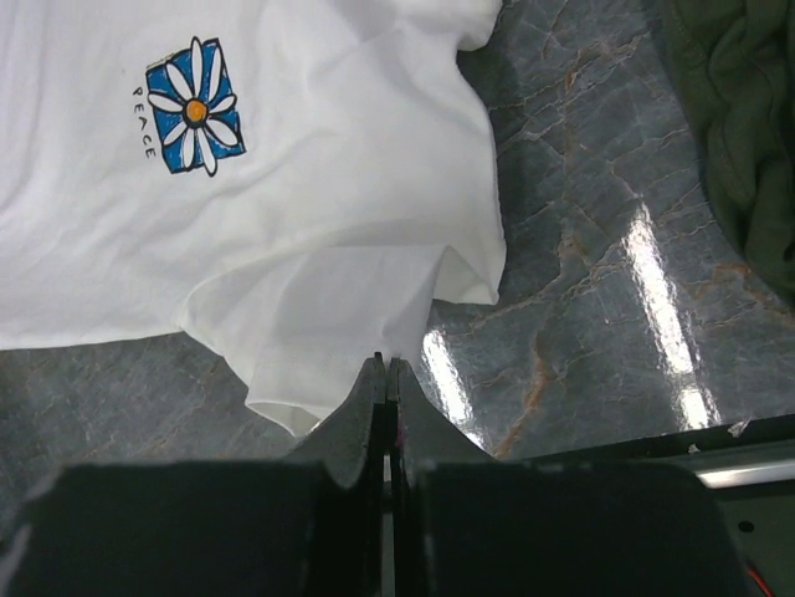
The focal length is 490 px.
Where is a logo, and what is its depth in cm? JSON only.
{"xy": [191, 98], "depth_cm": 31.1}
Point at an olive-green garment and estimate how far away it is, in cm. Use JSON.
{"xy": [729, 46], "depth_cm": 19.1}
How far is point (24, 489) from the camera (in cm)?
49.1
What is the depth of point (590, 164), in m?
0.239
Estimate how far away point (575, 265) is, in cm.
25.1
